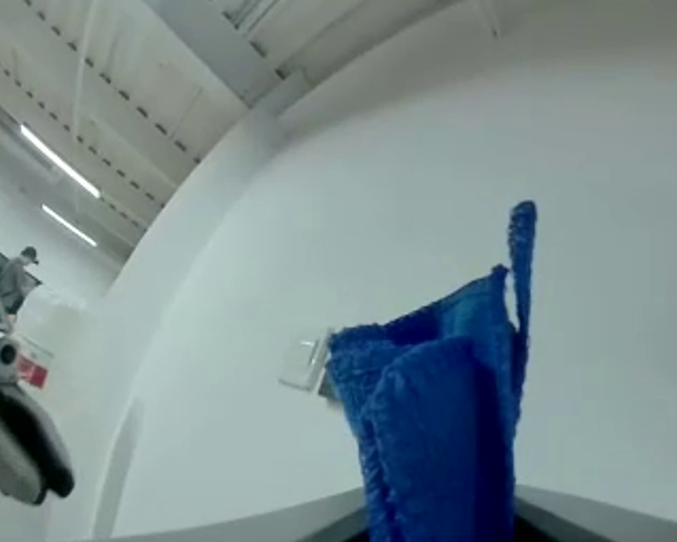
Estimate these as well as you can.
<question>Going by depth from the camera, is pixel 427,200 the nearer one relative to pixel 603,494?
(1) No (2) Yes</question>
<answer>(1) No</answer>
<question>How far from the camera would you say pixel 459,181 is?
(1) 6.4 inches (2) 17.9 inches (3) 10.7 inches (4) 30.0 inches</question>
<answer>(2) 17.9 inches</answer>
<question>In terms of distance from the camera, by what margin does pixel 274,58 exceed pixel 531,438?
(1) 37.8 inches (2) 73.0 inches</question>
<answer>(2) 73.0 inches</answer>
<question>Compute the depth of pixel 571,383 in camera coordinates.
(1) 3.5 inches (2) 7.1 inches</question>
<answer>(2) 7.1 inches</answer>
<question>How far is pixel 402,224 from where the picture was taken?
(1) 19.3 inches (2) 30.3 inches</question>
<answer>(1) 19.3 inches</answer>
<question>What is the direct line distance between pixel 603,494 and pixel 274,58?
(1) 24.8 inches (2) 12.5 inches (3) 98.4 inches (4) 49.4 inches</question>
<answer>(3) 98.4 inches</answer>
